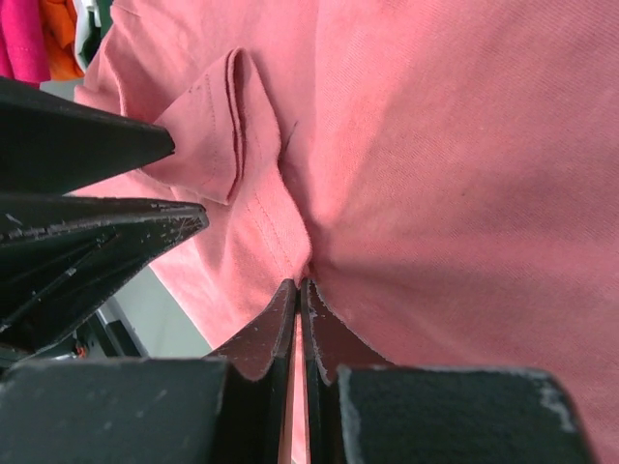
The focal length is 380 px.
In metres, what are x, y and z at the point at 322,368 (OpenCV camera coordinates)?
(0.002, 0.024, 0.068)

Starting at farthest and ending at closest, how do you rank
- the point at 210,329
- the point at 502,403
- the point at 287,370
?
the point at 210,329 → the point at 287,370 → the point at 502,403

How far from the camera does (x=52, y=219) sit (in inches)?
4.32

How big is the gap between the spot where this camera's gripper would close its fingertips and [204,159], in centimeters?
7.9

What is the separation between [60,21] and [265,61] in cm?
18.5

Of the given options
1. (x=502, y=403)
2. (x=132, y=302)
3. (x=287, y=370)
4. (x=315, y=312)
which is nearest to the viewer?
(x=502, y=403)

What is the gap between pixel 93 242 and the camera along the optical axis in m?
0.125

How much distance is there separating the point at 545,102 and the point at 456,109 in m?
0.022

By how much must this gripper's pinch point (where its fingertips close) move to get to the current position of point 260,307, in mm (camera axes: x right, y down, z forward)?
(-18, 12, 17)

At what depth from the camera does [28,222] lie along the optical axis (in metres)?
0.105

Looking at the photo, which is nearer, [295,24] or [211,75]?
[295,24]

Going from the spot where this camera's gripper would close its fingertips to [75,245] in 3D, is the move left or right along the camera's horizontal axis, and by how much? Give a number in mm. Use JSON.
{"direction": "left", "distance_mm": 71}

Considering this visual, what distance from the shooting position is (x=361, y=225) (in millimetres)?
137

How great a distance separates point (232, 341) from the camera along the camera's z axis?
0.086m

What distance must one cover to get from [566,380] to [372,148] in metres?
0.088

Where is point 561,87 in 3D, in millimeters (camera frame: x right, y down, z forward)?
(64, -37, 95)

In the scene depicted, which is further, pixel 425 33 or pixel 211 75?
pixel 211 75

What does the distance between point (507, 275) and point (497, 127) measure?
43mm

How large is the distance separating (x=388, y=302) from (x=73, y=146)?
5.54 inches

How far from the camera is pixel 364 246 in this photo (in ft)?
0.455

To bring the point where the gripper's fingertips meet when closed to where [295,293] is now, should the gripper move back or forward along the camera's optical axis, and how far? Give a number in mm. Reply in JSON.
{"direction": "back", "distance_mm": 21}

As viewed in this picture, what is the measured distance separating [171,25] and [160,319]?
7.89 inches

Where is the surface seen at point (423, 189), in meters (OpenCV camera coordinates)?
(0.036, -0.015, 0.121)

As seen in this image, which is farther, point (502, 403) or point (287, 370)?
point (287, 370)

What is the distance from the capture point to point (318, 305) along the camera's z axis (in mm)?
112

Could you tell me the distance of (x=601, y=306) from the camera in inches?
3.79

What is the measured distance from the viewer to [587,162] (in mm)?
94
